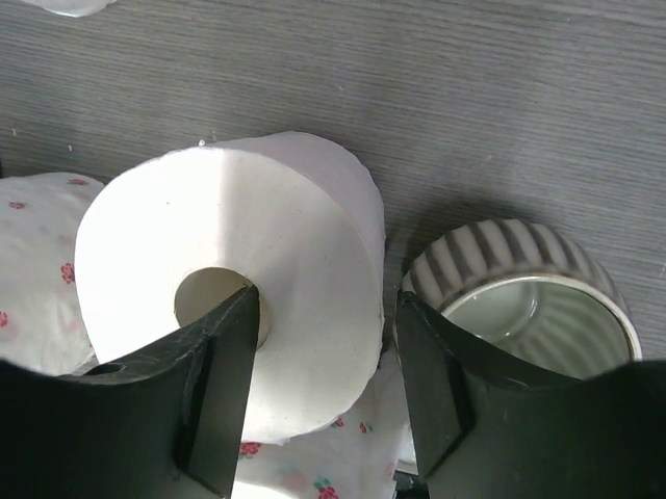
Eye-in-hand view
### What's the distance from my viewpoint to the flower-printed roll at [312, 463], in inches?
roughly 6.2 inches

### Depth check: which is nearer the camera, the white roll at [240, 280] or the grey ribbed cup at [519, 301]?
the white roll

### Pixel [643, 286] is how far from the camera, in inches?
roughly 8.6 inches

